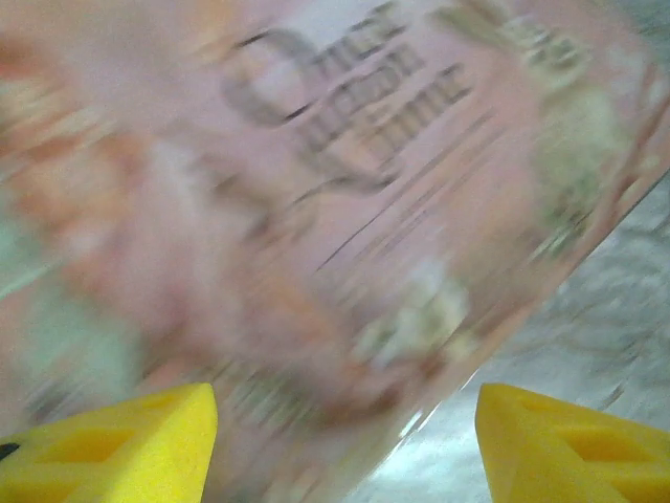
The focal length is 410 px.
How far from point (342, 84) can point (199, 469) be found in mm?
106

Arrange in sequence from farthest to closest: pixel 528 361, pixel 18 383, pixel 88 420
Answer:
1. pixel 528 361
2. pixel 18 383
3. pixel 88 420

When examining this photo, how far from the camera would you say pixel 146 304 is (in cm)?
11.2

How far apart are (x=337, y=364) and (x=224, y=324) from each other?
1.36 inches

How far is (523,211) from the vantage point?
13.0cm

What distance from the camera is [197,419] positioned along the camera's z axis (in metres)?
0.083

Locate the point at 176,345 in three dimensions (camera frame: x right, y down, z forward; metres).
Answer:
(-0.045, 0.026, 0.113)

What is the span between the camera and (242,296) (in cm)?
11.6

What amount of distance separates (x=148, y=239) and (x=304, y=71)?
2.57 inches

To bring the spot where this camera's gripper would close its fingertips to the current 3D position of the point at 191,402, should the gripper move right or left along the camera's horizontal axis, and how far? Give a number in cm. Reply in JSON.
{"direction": "left", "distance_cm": 3.1}

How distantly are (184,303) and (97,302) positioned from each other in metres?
0.023

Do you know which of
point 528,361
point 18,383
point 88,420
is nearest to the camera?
point 88,420

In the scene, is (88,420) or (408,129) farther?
(408,129)

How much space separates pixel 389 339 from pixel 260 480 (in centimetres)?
5.5

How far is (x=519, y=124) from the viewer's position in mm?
130

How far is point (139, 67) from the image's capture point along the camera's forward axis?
11.3cm

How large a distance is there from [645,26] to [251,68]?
0.827ft

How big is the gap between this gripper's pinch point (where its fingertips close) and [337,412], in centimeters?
3.1

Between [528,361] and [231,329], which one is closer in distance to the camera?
[231,329]

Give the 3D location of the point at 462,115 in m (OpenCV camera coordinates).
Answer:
(0.038, -0.042, 0.127)

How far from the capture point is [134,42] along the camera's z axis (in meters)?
0.113

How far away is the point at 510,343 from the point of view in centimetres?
22.3

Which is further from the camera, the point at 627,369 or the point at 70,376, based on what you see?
the point at 627,369

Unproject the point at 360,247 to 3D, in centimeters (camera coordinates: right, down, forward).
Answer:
(0.6, -0.1, 12.2)

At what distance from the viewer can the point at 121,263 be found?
0.111m

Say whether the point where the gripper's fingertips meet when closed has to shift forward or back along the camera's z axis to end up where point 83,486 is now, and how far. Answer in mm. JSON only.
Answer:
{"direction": "back", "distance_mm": 37}

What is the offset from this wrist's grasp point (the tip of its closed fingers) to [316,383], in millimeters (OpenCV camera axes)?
(-8, 3, 27)
